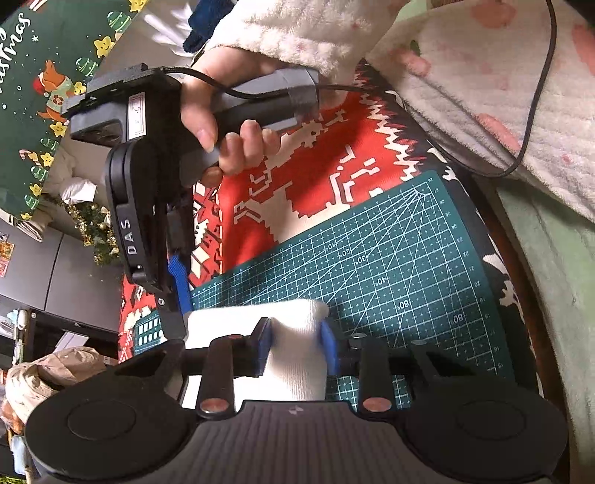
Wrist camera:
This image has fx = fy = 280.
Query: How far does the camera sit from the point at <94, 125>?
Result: 128 mm or so.
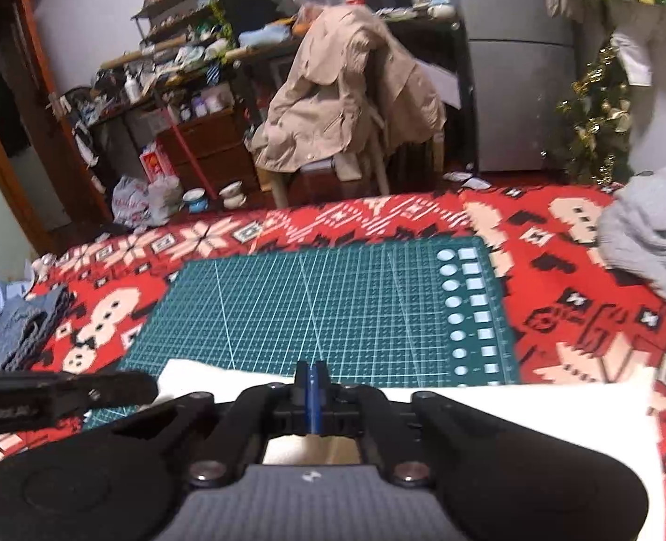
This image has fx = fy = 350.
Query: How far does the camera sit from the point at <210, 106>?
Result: 1554 mm or so.
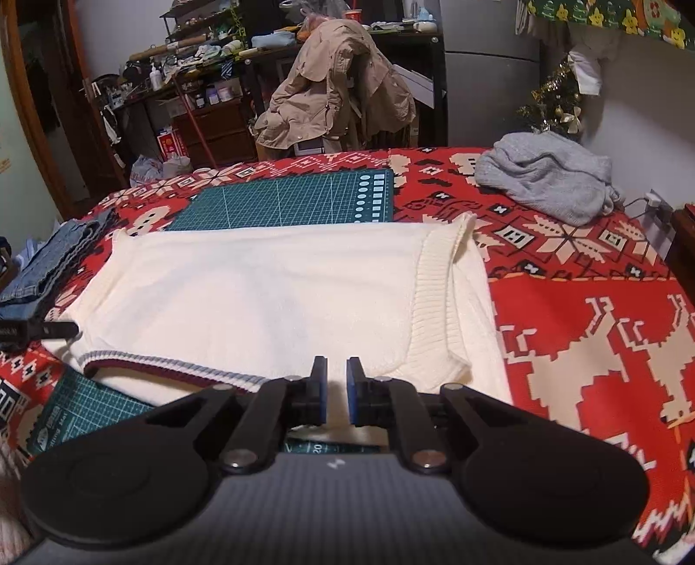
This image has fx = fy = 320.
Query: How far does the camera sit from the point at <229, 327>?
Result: 228 mm or so.
